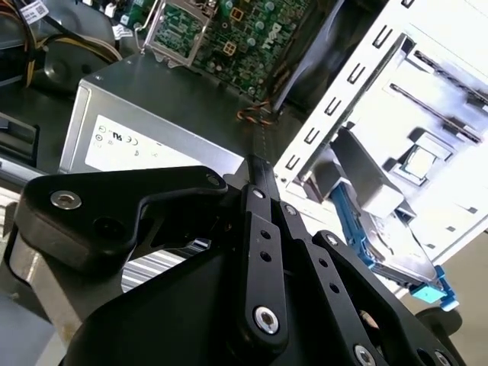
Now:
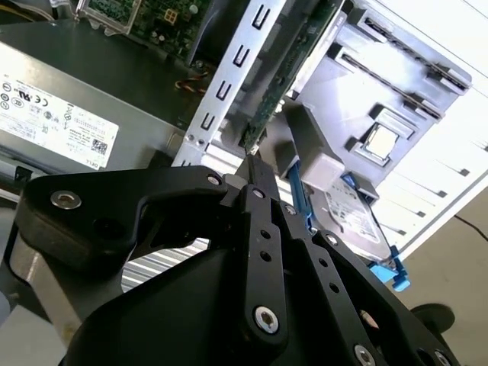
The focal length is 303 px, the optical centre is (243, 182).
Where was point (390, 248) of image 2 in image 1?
[435, 267]
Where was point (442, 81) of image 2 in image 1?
[484, 108]
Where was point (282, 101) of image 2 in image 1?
[337, 131]
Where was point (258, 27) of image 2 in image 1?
[352, 81]
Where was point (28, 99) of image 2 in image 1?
[120, 139]
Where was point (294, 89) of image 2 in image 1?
[350, 120]
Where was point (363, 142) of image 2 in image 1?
[402, 163]
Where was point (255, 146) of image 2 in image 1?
[309, 172]
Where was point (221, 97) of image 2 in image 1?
[308, 141]
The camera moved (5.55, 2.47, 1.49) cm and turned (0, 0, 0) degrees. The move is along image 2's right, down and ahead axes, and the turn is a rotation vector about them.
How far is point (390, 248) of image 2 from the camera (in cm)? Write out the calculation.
Match in image 1: (435, 267)
Lens distortion: small
Without the rotation = (435, 267) rotated by (0, 0, 0) degrees = (435, 267)
Disparity in x = 435 - 390 = 45 px
Pixels from centre = 435 - 243 = 192 px
Depth = (focal length · move right - pixels from centre · move ahead) / disparity = (303 · 5.55 - 192 · 1.49) / 45 = (1681.65 - 286.08) / 45 = 1395.57 / 45 = 31.0 cm
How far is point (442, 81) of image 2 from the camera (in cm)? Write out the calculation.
Match in image 1: (484, 108)
Lens distortion: small
Without the rotation = (484, 108) rotated by (0, 0, 0) degrees = (484, 108)
Disparity in x = 484 - 442 = 42 px
Pixels from centre = 484 - 243 = 241 px
Depth = (focal length · move right - pixels from centre · move ahead) / disparity = (303 · 5.55 - 241 · 1.49) / 42 = (1681.65 - 359.09) / 42 = 1322.56 / 42 = 31.5 cm
